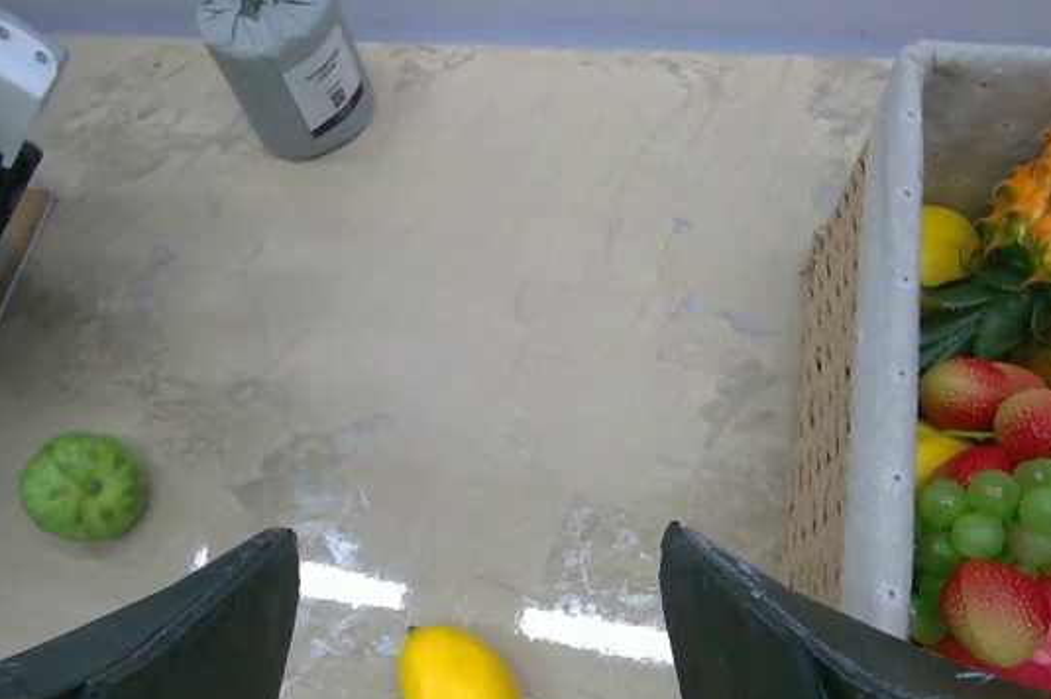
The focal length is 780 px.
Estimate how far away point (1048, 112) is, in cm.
39.1
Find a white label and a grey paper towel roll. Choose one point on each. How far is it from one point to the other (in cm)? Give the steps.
White label: pixel (325, 83), depth ≈ 59.2 cm
Grey paper towel roll: pixel (274, 26), depth ≈ 55.1 cm
Offset across the image ≈ 3.6 cm
Depth offset = 59.2 - 55.1 = 4.1 cm
Total distance = √(offset across the image² + depth offset²) = √(3.6² + 4.1²) = 5.5 cm
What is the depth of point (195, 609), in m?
0.101
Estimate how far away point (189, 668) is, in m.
0.097
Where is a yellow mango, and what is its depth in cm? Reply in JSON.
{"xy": [460, 694], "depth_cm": 41.9}
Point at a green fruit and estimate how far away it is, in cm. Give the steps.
Pixel: (85, 485)
Opposite edges: (83, 432), (83, 540)
Size in pixels = 540 - 432 = 108 px
True size ≈ 7.1 cm
Depth = focal length · true size / size in pixels = 780 · 7.1 / 108 = 51.3 cm
